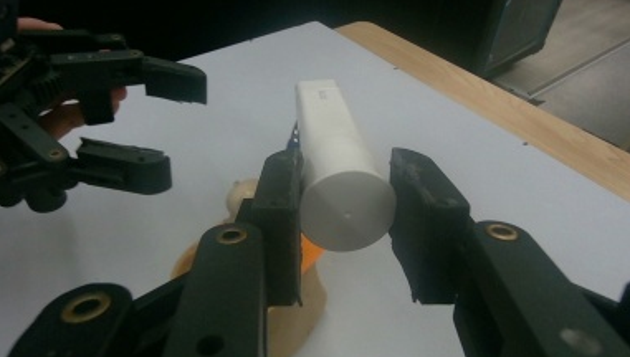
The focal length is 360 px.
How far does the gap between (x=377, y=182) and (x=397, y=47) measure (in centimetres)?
55.2

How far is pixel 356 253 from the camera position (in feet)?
0.936

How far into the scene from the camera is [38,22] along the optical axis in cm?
22.1

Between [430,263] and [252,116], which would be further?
[252,116]

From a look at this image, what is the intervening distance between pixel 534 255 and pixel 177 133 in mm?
396

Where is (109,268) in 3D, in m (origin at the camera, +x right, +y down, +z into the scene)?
(-0.161, 0.071, 0.282)

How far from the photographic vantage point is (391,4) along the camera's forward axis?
118.6 cm

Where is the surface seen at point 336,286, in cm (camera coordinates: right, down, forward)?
(1.6, 8.0, 26.6)

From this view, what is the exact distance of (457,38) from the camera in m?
1.446

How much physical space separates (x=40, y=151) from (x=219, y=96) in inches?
12.18

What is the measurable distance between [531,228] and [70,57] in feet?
1.152

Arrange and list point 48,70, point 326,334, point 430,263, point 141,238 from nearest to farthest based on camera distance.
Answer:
point 430,263
point 48,70
point 326,334
point 141,238

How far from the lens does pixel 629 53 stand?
76.90 inches

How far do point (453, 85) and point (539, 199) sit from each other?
0.229 meters

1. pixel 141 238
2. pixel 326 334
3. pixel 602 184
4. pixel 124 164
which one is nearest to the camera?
pixel 124 164

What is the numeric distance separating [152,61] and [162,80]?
0.039 feet

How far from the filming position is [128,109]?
1.440ft

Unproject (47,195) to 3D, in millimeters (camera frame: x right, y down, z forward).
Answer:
(-185, 12, 249)

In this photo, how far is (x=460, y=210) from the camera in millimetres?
74

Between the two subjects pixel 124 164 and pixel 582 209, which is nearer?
pixel 124 164

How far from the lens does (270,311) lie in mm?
175

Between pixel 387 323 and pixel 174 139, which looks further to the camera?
pixel 174 139

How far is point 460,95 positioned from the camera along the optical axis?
1.558 ft
